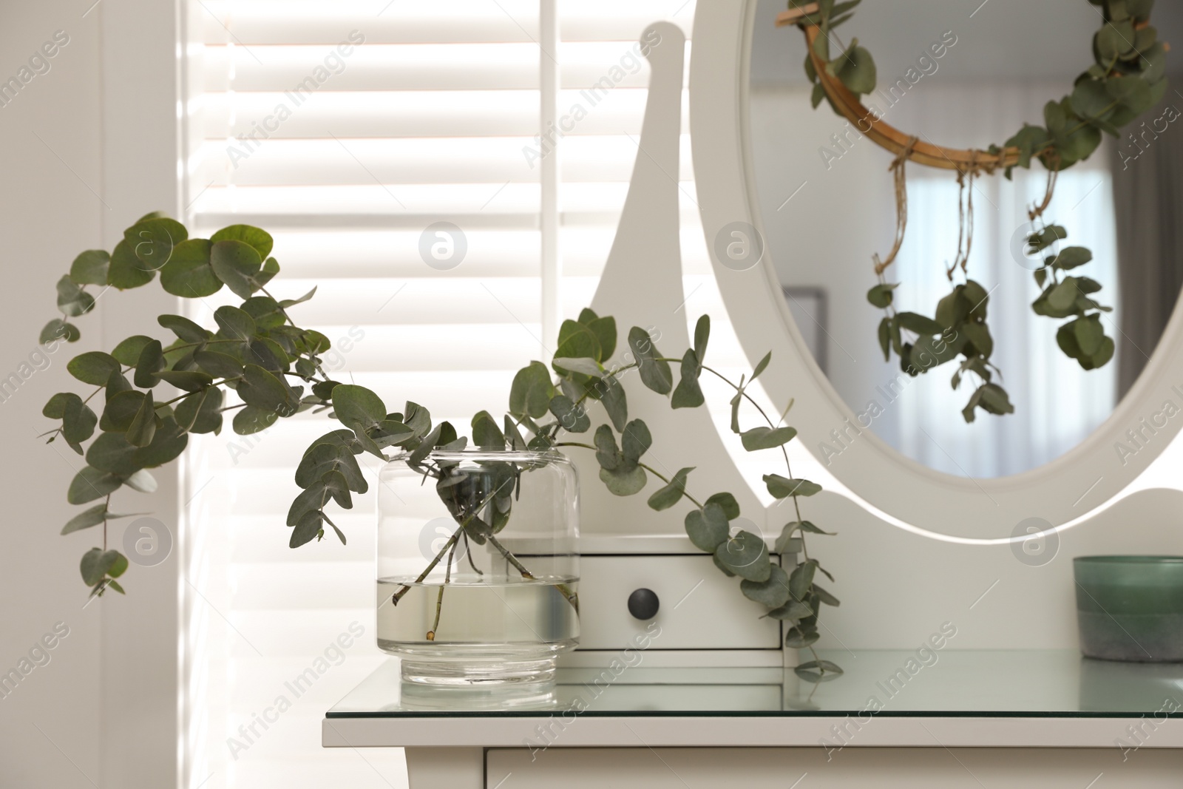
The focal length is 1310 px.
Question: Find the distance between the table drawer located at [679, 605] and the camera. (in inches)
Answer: 44 in

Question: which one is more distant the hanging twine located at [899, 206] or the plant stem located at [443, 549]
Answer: the hanging twine

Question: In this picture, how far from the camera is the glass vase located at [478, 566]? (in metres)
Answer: 1.08 m

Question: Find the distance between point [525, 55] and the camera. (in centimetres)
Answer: 137 cm

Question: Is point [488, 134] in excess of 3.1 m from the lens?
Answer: no

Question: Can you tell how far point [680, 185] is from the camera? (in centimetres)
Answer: 132 cm

